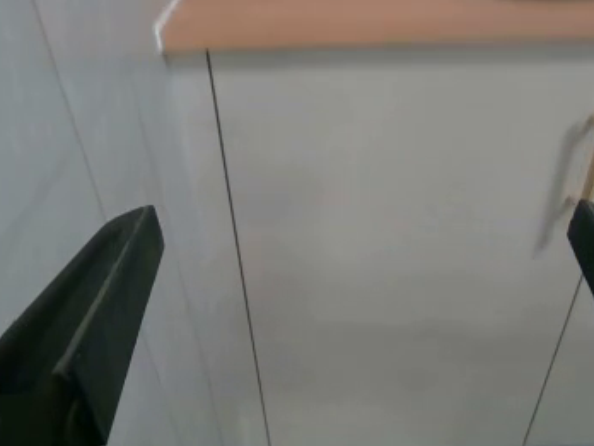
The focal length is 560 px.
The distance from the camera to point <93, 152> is 32.4 cm.
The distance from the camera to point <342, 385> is 73.0 cm.
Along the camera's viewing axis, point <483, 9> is 45.0 cm out.
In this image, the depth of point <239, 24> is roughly 43.8 cm.
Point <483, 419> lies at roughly 78.9 cm from the camera.
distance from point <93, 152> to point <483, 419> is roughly 69.1 cm
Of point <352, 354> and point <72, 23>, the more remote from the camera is point <352, 354>.
